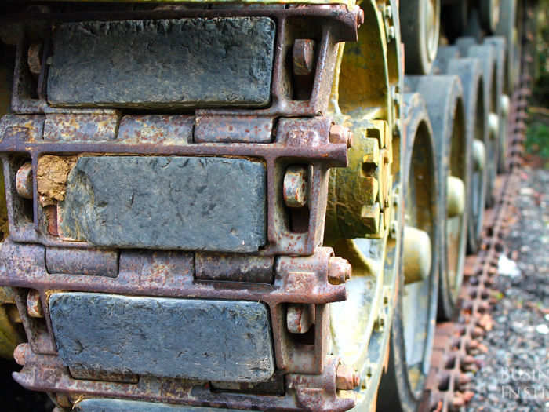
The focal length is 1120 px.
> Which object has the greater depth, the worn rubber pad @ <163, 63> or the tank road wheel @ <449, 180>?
the tank road wheel
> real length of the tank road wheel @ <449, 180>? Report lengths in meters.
around 0.554 meters
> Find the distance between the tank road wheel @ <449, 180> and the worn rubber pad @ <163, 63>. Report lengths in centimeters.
around 138.2 centimeters
